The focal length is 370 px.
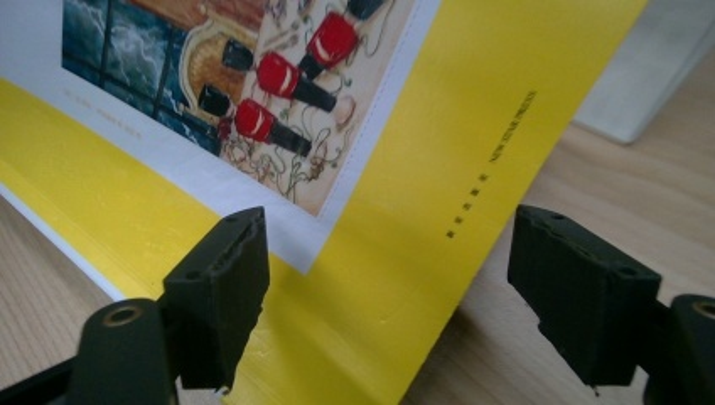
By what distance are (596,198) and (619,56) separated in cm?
8.3

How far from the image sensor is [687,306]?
0.191ft

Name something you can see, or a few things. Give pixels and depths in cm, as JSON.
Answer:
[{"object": "yellow cover", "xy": [473, 108], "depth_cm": 9.1}]

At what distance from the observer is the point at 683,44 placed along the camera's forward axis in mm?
176

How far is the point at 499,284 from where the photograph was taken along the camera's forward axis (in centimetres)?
12.5

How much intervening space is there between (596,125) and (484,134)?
97mm

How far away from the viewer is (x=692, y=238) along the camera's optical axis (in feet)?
0.43

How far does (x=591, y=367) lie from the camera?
0.212 feet

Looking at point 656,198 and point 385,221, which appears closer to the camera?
point 385,221

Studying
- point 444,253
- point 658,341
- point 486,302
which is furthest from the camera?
point 486,302

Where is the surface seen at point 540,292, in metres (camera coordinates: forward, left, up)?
(0.080, -0.040, -0.020)

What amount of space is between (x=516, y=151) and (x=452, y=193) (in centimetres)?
1.8

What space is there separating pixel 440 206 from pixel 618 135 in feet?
0.35

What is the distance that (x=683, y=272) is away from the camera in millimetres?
124

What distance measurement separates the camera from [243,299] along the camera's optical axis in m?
0.07

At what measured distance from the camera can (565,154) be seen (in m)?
0.15

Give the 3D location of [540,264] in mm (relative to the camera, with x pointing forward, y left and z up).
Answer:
(80, -40, -14)

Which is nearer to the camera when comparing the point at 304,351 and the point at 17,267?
the point at 304,351
